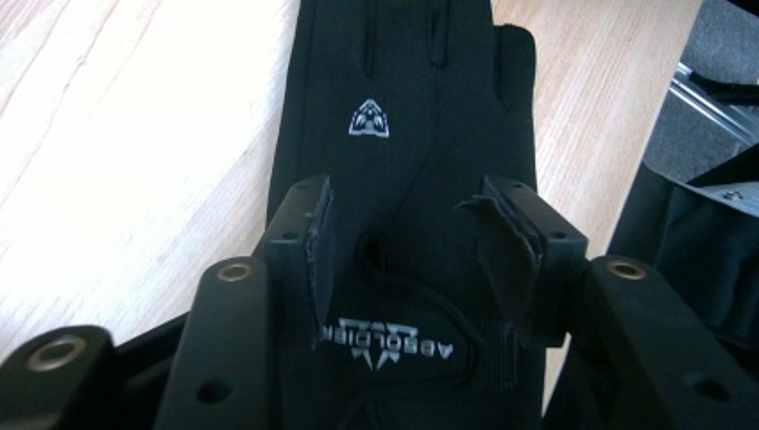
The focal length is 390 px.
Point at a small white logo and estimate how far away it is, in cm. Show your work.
Position in the image: (369, 124)
Endpoints: (351, 118), (385, 118)
Span in the image = 385 - 351 = 34 px
Physical span ≈ 1.2 cm
Depth = focal length × physical span / span in the image = 390 × 1.2 / 34 = 13.8 cm
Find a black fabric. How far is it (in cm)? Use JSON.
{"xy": [407, 115], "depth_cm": 14.3}
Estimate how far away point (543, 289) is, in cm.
8.0
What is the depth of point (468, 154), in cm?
14.6
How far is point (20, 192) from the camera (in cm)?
14.0
